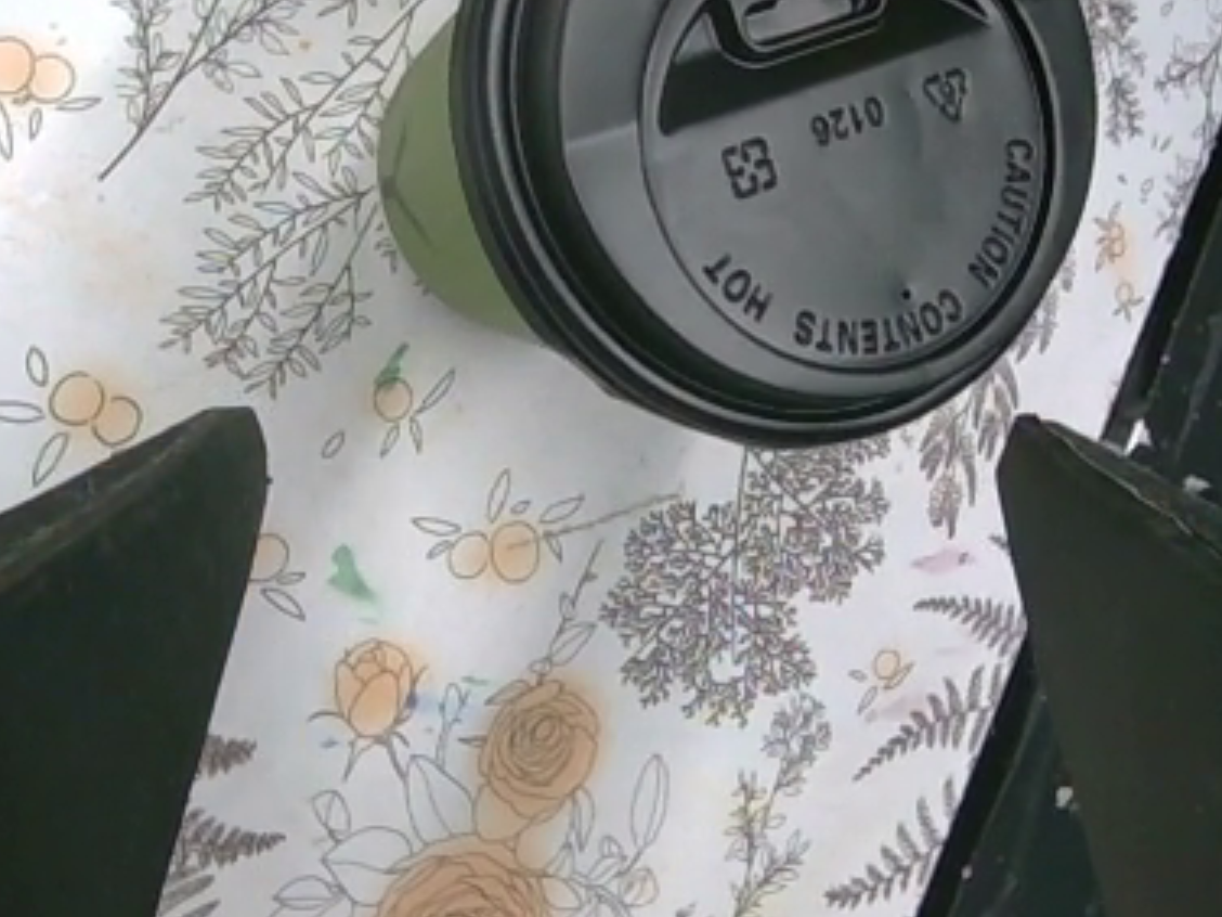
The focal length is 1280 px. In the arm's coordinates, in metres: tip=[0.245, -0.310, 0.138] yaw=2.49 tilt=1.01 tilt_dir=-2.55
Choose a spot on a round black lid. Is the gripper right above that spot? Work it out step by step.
Round black lid: at (788, 76)
Where the gripper would land: (371, 408)
Offset right in the image ≈ 0.019 m
Offset up in the image ≈ 0.045 m
Image right, in the arm's axes = (cos(yaw), sin(yaw)) = (cos(2.49), sin(2.49)) = (-0.795, 0.606)
Image up, in the arm's axes = (-sin(yaw), cos(yaw)) = (-0.606, -0.795)
Move = offset right × image right + offset up × image up = 0.019 × (-0.795, 0.606) + 0.045 × (-0.606, -0.795) = (-0.042, -0.024) m
New position = tip + move = (0.245, -0.310) + (-0.042, -0.024) = (0.203, -0.334) m
Distance to move = √((-0.042)² + (-0.024)²) = 0.048 m
Lined up (within 0.02 m)? 0.048 ≥ 0.02, so no
